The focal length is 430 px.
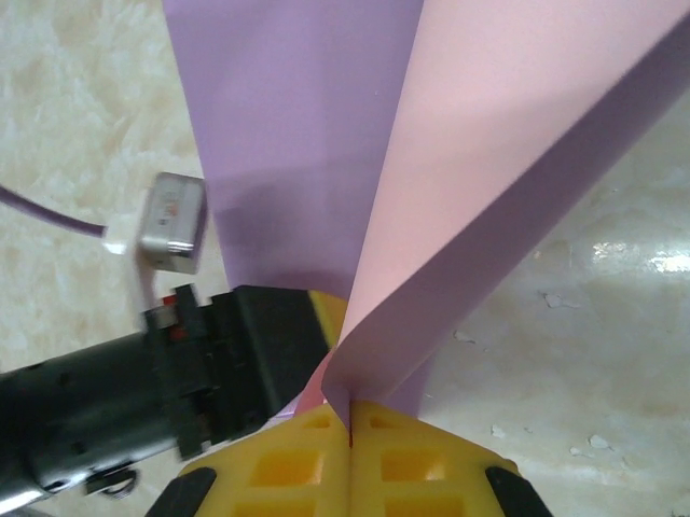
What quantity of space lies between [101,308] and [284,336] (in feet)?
0.849

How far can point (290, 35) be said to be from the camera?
0.270 meters

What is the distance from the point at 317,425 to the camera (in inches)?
3.16

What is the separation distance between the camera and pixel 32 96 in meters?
0.395

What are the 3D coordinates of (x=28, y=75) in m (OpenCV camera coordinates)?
(-0.299, -0.177, 0.396)

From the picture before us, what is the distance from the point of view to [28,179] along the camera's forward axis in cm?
40.5

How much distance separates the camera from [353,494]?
0.194ft

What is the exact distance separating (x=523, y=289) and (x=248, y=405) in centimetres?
14.6

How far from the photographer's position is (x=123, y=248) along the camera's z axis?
7.48 inches

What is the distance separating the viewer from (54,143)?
0.384 metres

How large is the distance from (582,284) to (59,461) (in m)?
0.240

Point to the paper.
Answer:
(453, 183)

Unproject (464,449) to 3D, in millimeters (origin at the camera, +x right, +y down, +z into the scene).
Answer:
(19, 31, 69)

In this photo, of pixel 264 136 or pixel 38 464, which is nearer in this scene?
pixel 38 464

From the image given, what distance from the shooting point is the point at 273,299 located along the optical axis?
189 mm

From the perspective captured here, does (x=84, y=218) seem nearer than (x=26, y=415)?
No

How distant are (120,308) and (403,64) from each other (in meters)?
0.293

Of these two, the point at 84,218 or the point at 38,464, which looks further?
the point at 84,218
